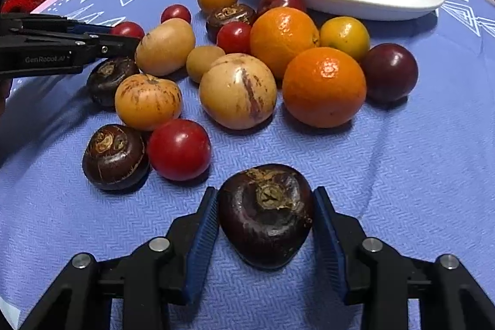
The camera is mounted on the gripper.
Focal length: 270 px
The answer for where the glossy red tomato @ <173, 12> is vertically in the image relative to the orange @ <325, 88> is up.
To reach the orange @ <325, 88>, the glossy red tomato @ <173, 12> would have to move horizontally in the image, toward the right.
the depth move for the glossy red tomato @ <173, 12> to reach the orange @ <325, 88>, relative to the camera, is closer
